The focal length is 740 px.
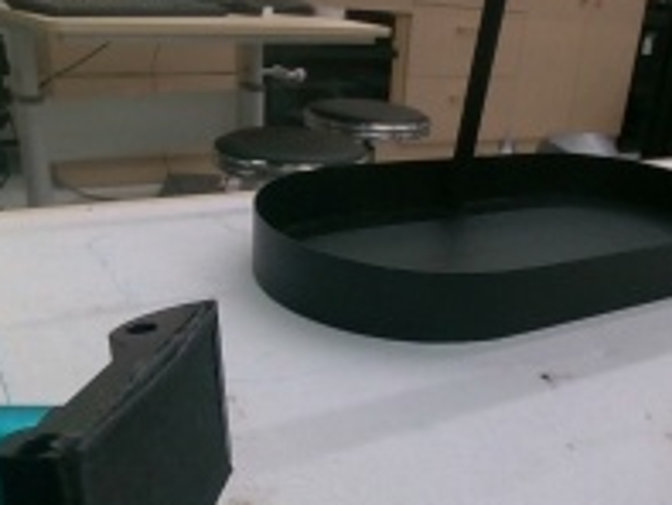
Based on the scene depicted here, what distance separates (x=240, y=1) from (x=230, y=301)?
5.412 ft

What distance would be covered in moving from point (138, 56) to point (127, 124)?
0.657 meters

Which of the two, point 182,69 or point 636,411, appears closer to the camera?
point 636,411

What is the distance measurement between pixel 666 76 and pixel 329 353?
1.431m

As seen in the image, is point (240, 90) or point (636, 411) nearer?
point (636, 411)

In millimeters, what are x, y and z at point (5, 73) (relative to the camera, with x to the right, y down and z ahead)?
(-1079, -584, 2657)

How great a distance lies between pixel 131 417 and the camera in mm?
76

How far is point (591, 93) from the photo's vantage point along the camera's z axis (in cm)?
350.3

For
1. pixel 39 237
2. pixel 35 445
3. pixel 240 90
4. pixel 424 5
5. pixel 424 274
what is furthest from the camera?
pixel 424 5

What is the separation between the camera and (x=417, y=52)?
293.2 cm

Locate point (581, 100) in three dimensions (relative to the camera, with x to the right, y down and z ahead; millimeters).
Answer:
(1178, -726, 3485)

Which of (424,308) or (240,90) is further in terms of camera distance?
(240,90)

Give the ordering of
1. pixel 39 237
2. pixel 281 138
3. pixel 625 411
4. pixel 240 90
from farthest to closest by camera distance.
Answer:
pixel 240 90 → pixel 281 138 → pixel 39 237 → pixel 625 411

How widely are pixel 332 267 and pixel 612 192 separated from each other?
0.274 metres

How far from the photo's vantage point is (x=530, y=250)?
15.73 inches

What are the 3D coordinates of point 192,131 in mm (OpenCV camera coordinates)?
(-367, -313, 2044)

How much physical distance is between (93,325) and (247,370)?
0.222 feet

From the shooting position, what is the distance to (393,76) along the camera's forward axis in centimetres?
291.5

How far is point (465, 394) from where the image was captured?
0.257 metres

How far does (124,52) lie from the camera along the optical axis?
249.9 cm

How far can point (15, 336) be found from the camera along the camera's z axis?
0.285 meters

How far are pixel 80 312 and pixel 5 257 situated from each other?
0.071 metres

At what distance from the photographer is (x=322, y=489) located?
0.675 feet
